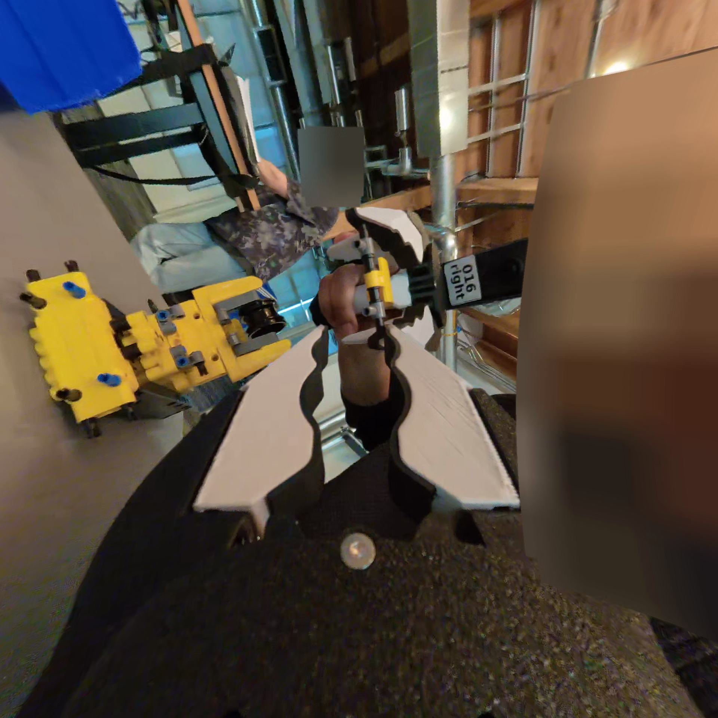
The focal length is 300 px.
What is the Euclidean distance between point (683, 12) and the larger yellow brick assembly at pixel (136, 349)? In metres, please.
2.92 m
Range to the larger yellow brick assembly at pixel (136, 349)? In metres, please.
0.16 m
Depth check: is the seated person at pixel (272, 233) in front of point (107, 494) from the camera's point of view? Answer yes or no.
No
